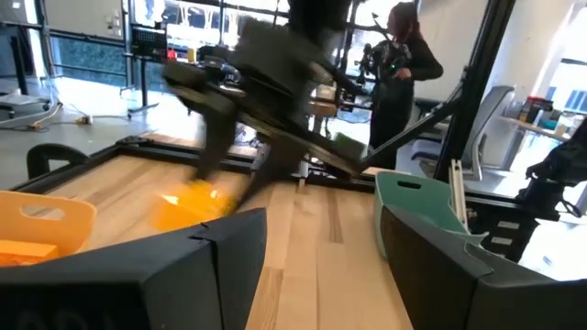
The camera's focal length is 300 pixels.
Operator: How far laterally do the gripper fingers have to travel to be aligned with the yellow block at pixel (21, 253) in millimeters?
Robot: 303 millimetres to the left
Operator: What is the depth value of the yellow block at pixel (21, 253) in millimeters?
Robot: 312 millimetres
Operator: Given the wrist camera frame, should the end effector be moved up or down to point directly at the yellow block at pixel (21, 253)?
Robot: down
